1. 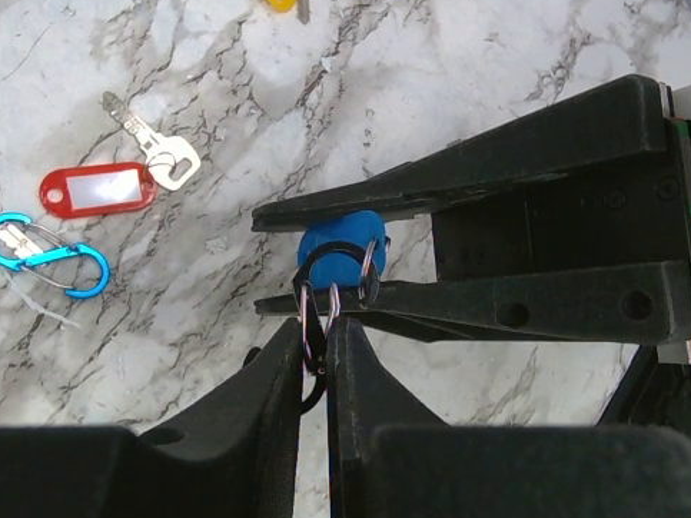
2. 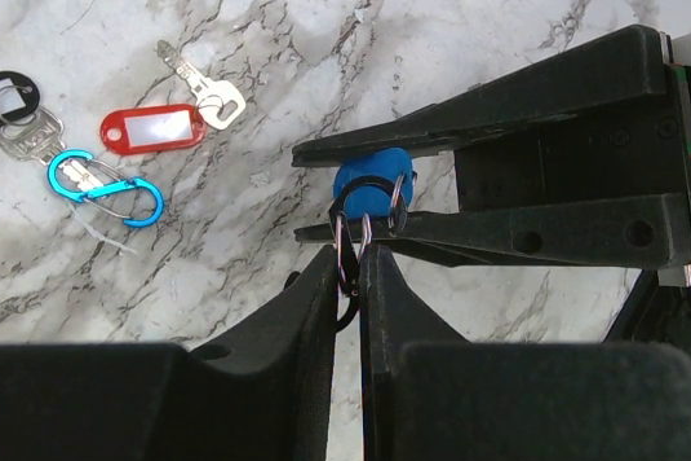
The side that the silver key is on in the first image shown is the left.
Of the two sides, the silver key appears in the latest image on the left.
